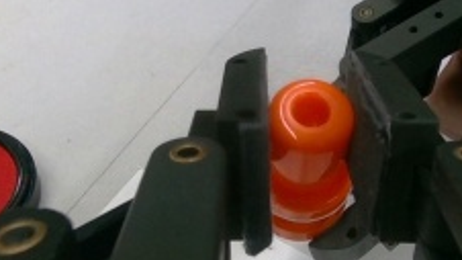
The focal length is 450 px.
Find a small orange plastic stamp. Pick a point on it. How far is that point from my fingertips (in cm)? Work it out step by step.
Where the fingertips would meet: pixel (295, 111), depth ≈ 10.8 cm
Small orange plastic stamp: pixel (309, 107), depth ≈ 10.2 cm
Ahead = object depth - fingertip depth = 10.2 - 10.8 = -0.6 cm
Right of the fingertips ≈ 0.3 cm
Down from the fingertips ≈ -0.1 cm
Distance = √(ahead² + right² + down²) = √((-0.6)² + 0.3² + (-0.1)²) = 0.7 cm
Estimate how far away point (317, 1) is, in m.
0.341
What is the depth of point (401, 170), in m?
0.083
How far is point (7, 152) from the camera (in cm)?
19.4
